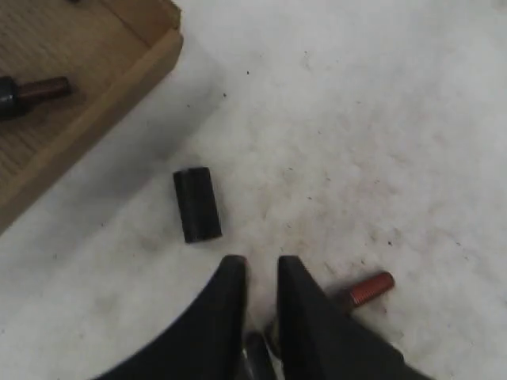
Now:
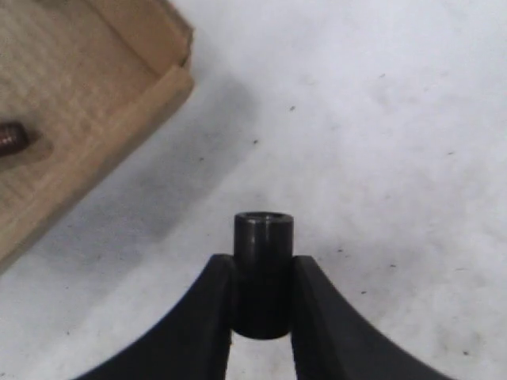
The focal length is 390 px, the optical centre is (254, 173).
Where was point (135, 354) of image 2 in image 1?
on the gripper
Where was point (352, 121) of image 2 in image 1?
[290, 81]
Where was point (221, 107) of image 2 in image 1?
[200, 72]
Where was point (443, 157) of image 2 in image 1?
[354, 105]
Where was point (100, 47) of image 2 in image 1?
[117, 32]
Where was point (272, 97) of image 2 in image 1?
[234, 66]
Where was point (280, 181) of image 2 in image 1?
[243, 121]
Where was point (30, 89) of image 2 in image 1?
[71, 59]
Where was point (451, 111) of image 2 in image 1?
[356, 74]
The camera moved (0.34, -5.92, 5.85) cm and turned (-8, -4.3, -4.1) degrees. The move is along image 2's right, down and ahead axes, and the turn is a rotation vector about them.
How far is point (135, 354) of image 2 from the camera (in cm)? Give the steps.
Same point in image 1: it moves with the camera, so can't triangulate
Depth by eye ≈ 6.7 cm
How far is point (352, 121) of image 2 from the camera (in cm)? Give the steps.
Same point in image 1: (290, 81)
Lens distortion: small
Corrected for the turn = (290, 81) rotated by (8, 4.3, 4.1) degrees = (331, 24)
Disparity in y = 24 − 121 = -97 px
Pixels from centre = 24 − 173 = -149 px
Depth = (focal length × move down − pixels from centre × move ahead) / disparity = (390 × (-5.92) − (-149) × 5.85) / (-97) = (-2308.8 − (-871.65)) / (-97) = -1437.15 / (-97) = 14.8 cm
